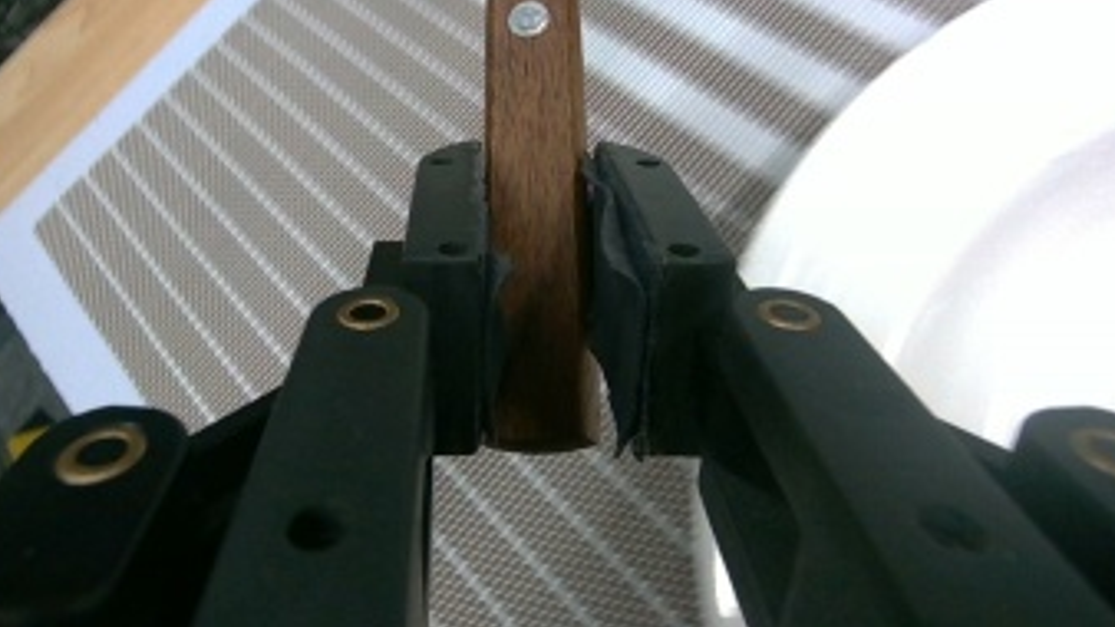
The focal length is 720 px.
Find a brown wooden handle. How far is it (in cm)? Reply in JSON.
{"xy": [545, 397], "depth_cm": 9.3}
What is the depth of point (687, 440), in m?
0.085
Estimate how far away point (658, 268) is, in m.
0.080
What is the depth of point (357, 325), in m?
0.073
